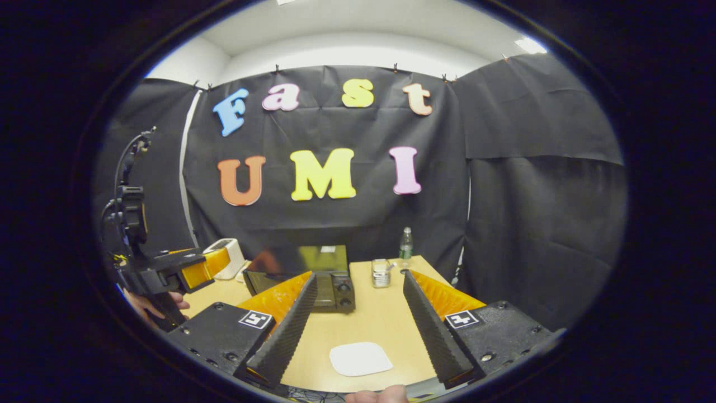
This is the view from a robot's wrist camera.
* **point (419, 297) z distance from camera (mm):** 98
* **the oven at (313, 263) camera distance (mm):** 526
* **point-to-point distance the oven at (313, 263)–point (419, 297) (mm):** 484
